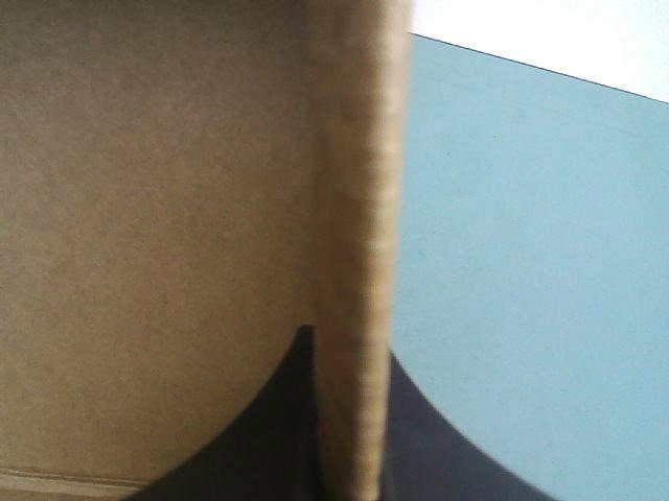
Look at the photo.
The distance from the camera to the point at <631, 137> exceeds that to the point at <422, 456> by 47 cm.
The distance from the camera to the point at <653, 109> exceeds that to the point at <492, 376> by 12 cm.
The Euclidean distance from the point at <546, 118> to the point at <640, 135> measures 10 cm.
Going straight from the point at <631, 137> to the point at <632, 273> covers 15 cm.
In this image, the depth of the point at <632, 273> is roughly 48 cm.
